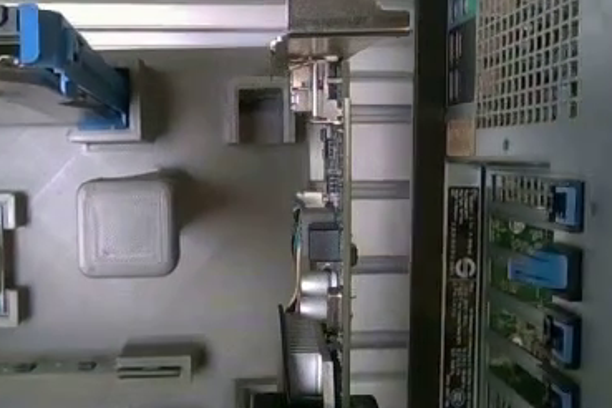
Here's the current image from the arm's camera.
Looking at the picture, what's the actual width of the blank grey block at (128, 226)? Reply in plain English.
3.0 cm wide.
